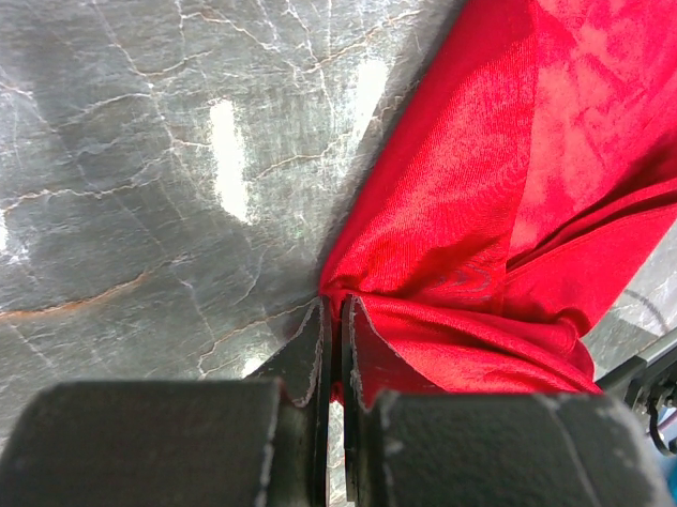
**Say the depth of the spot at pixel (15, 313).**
about 10.2 cm

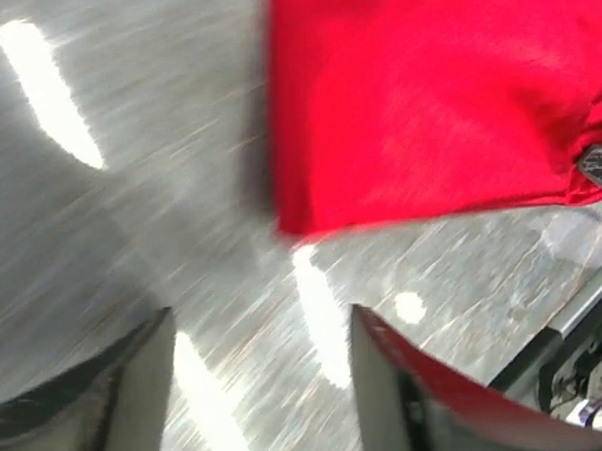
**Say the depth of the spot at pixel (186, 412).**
about 16.5 cm

